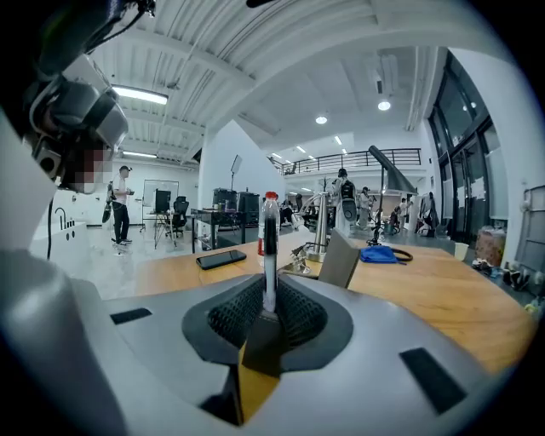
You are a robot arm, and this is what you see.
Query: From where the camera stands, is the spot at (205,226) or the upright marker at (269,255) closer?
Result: The upright marker at (269,255)
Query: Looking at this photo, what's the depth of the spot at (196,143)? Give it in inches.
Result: Around 118.1 in
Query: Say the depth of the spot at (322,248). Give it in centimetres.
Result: Around 45.1 cm
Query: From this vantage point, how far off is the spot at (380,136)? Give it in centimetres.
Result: Around 372.5 cm
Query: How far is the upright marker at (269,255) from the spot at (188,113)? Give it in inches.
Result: Around 136.1 in
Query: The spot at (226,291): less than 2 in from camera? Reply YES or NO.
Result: NO
